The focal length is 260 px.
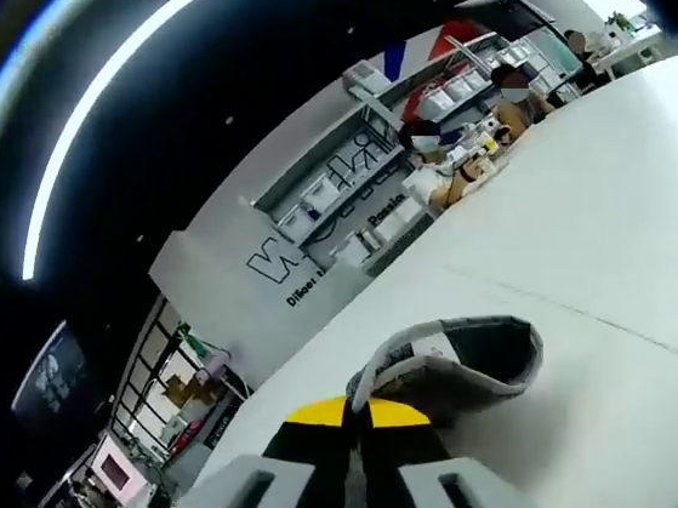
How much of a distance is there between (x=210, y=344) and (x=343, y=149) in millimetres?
2630

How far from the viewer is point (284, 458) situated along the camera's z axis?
0.057 m

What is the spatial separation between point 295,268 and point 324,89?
92.54 inches

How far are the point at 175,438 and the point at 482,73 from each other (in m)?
5.586

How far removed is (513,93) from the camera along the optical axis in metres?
0.997

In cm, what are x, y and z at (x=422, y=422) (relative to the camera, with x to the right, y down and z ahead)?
(3.0, 6.1, 7.4)

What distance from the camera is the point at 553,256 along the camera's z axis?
26.1 cm

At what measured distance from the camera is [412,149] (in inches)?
54.84

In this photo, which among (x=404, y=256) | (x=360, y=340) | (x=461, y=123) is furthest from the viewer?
(x=461, y=123)

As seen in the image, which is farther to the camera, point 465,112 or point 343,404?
point 465,112

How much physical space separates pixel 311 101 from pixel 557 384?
3.449m

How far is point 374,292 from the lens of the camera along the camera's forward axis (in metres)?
0.948

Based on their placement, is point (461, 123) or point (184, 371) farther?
point (184, 371)

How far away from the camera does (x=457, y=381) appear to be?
11.2cm

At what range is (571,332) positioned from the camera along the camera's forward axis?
15.8 centimetres

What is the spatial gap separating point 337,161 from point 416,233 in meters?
1.186

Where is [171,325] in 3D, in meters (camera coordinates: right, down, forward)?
(-2.763, 1.095, 3.401)

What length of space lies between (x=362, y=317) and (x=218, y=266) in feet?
8.040

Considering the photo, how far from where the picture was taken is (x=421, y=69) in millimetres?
2126

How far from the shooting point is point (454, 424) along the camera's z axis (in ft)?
0.648

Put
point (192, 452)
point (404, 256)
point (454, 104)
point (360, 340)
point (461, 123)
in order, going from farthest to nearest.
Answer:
1. point (461, 123)
2. point (454, 104)
3. point (192, 452)
4. point (404, 256)
5. point (360, 340)

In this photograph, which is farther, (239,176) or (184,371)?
(184,371)

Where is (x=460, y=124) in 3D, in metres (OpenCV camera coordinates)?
(1.452, -1.644, 2.602)
